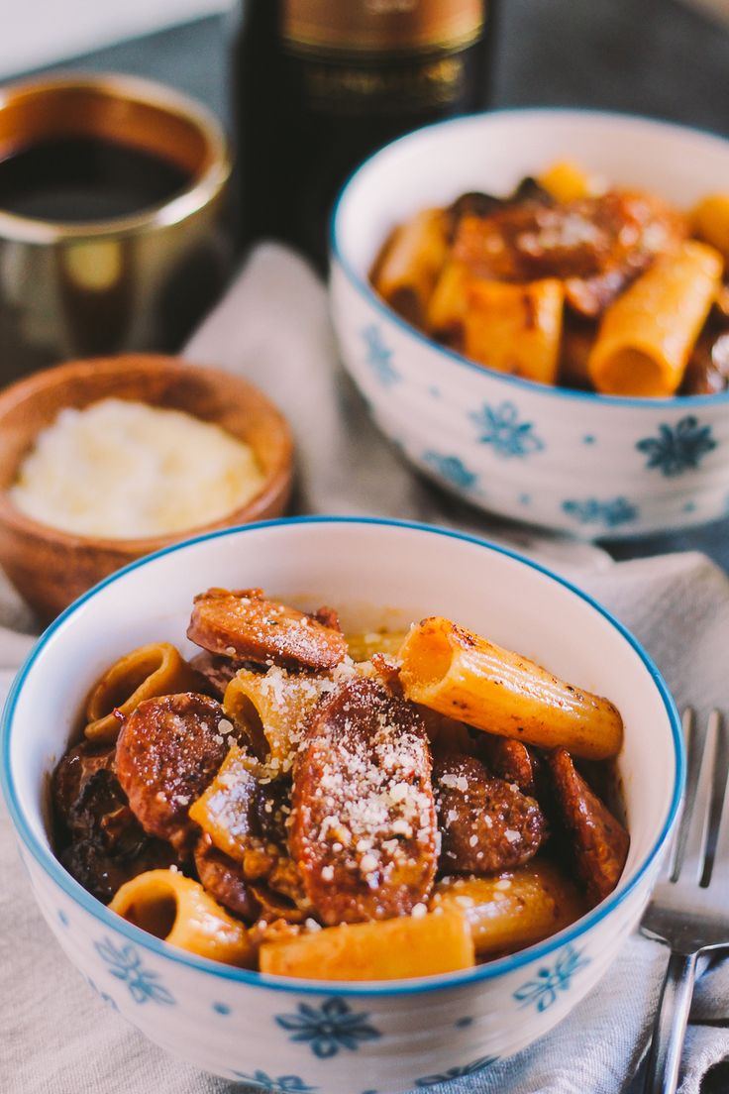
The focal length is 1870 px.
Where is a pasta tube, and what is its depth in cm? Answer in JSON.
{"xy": [503, 693], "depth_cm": 38.5}
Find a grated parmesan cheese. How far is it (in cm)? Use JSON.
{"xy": [134, 473], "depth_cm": 52.3}
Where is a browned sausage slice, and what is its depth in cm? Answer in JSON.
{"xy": [364, 806], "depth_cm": 36.8}
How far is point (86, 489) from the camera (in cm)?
51.7
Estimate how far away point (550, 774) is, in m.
0.396
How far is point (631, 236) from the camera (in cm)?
54.2
